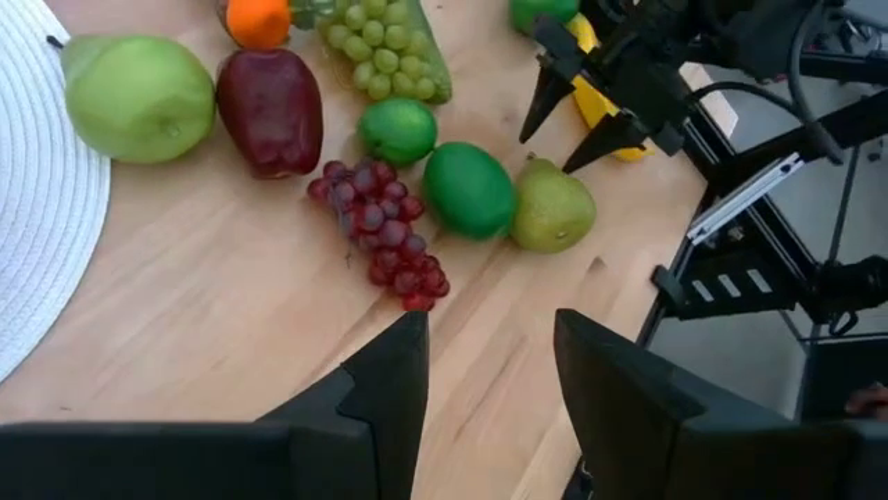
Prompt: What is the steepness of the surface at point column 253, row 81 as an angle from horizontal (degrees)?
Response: 18

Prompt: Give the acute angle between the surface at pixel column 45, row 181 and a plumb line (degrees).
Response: 88

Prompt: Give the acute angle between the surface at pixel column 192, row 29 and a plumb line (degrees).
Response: 90

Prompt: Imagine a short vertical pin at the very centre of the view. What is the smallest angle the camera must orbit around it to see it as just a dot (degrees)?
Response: 33

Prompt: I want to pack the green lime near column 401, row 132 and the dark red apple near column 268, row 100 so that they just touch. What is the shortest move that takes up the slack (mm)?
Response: 38

